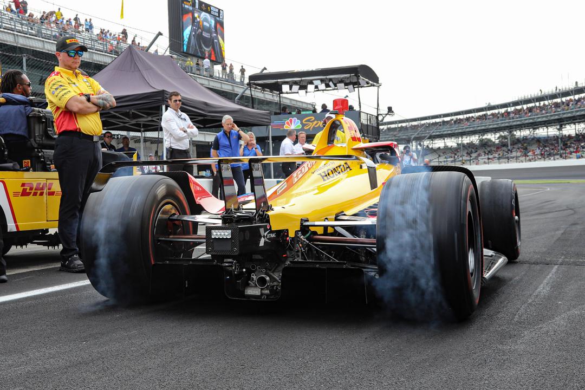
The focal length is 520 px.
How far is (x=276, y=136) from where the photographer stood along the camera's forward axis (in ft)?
80.2

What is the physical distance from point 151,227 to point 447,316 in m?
1.98

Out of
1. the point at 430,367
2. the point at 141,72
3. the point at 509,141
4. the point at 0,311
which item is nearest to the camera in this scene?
the point at 430,367

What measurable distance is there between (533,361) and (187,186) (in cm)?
283

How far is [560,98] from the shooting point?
5759 centimetres

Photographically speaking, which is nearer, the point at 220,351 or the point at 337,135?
the point at 220,351

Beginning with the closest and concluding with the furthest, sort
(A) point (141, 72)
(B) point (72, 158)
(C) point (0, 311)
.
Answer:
1. (C) point (0, 311)
2. (B) point (72, 158)
3. (A) point (141, 72)

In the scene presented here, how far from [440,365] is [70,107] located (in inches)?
151

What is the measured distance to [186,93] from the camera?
37.2 ft

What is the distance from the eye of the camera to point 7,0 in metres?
25.7

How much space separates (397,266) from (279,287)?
2.40 ft

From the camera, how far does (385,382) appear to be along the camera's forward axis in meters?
2.18

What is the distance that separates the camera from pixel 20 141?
5434 mm

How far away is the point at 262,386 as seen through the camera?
2158 mm

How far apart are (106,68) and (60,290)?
8992mm

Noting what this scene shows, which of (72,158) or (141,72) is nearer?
(72,158)

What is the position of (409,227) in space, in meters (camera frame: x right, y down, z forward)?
(0.67, 0.18, 2.96)

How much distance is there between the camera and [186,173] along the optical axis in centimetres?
409

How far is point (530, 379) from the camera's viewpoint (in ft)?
7.16

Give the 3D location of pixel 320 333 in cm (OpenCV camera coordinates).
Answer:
(16, 77, 288)

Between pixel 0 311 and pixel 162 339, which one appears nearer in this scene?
pixel 162 339

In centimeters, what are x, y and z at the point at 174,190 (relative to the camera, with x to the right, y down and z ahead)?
(-89, -3, 390)

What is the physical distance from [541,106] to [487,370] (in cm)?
6222
